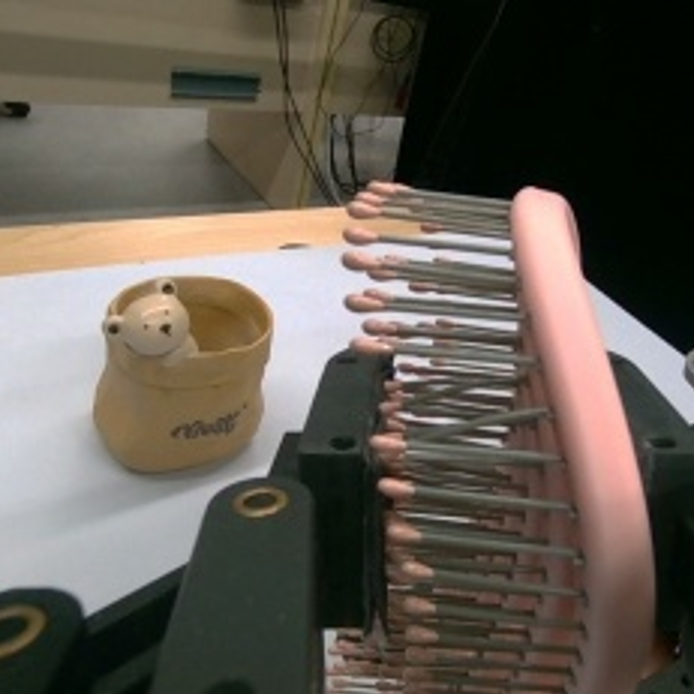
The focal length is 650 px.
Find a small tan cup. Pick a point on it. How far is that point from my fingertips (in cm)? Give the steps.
Where the fingertips would meet: at (465, 403), depth ~ 11.4 cm
Small tan cup: at (181, 410), depth ~ 30.9 cm
Ahead = object depth - fingertip depth = 30.9 - 11.4 = 19.5 cm
Right of the fingertips ~ -11.8 cm
Down from the fingertips ~ 1.6 cm
Straight-line distance = sqrt(ahead**2 + right**2 + down**2) = sqrt(19.5**2 + (-11.8)**2 + 1.6**2) = 22.8 cm
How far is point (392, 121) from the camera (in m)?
2.12
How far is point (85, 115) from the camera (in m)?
2.07
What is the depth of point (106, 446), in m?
0.34
